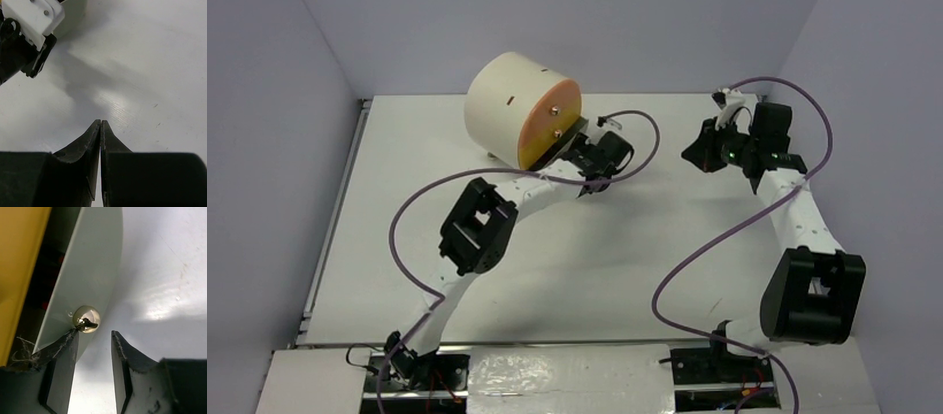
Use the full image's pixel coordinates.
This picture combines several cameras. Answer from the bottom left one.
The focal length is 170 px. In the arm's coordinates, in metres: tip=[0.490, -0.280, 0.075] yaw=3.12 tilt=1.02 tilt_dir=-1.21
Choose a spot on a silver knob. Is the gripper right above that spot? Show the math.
Silver knob: at (86, 318)
Spot straight below the gripper: (93, 333)
Offset right in the image ≈ 0.007 m, after correcting for the viewing angle (in raw pixels, the point is left of the landing spot)
Offset up in the image ≈ 0.012 m
Image right, in the arm's axes = (cos(yaw), sin(yaw)) = (cos(3.12), sin(3.12)) = (-1.000, 0.022)
Image up, in the arm's axes = (-sin(yaw), cos(yaw)) = (-0.022, -1.000)
Move = offset right * image right + offset up * image up = 0.007 * (-1.000, 0.022) + 0.012 * (-0.022, -1.000) = (-0.007, -0.012) m
Target = tip + move = (0.490, -0.280) + (-0.007, -0.012) = (0.483, -0.292) m
Distance to move = sqrt((-0.007)^2 + (-0.012)^2) = 0.014 m
Lined up (within 0.02 m)? 0.014 < 0.02, so yes
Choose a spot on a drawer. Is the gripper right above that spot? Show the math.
Drawer: at (87, 268)
Spot straight below the gripper: (93, 333)
Offset right in the image ≈ 0.015 m, after correcting for the viewing angle (in raw pixels, the point is left of the landing spot)
Offset up in the image ≈ 0.046 m
Image right, in the arm's axes = (cos(yaw), sin(yaw)) = (cos(3.12), sin(3.12)) = (-1.000, 0.022)
Image up, in the arm's axes = (-sin(yaw), cos(yaw)) = (-0.022, -1.000)
Move = offset right * image right + offset up * image up = 0.015 * (-1.000, 0.022) + 0.046 * (-0.022, -1.000) = (-0.016, -0.046) m
Target = tip + move = (0.490, -0.280) + (-0.016, -0.046) = (0.474, -0.326) m
Distance to move = sqrt((-0.016)^2 + (-0.046)^2) = 0.049 m
Lined up (within 0.02 m)? 0.049 >= 0.02, so no
